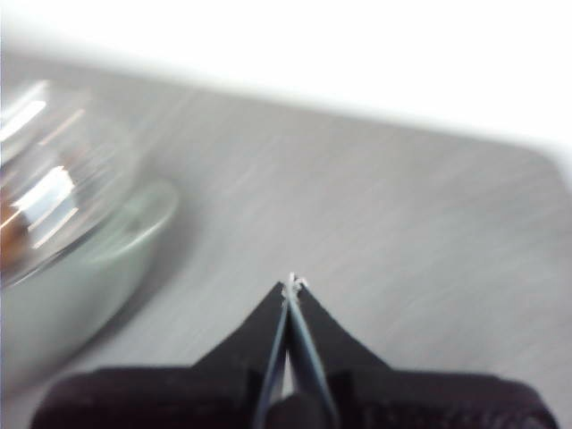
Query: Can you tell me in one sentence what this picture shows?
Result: It's a blurry close-up of a grey surface with a pale greenish-grey rounded container and something clear and shiny at the left, and dark gripper parts at the bottom.
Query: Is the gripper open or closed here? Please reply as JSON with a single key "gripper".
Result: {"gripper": "closed"}
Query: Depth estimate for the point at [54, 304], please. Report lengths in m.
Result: 0.322
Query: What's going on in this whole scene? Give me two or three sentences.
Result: A dark gripper reaches in from the bottom over a plain grey surface, with a bright white area beyond it. On the left, partly cut off, is a pale greenish-grey rounded container with something transparent and shiny at its top and a bit of orange-brown showing at the edge. The view is quite blurry, so finer details are hard to make out.
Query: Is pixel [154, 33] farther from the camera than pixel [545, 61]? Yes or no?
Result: yes
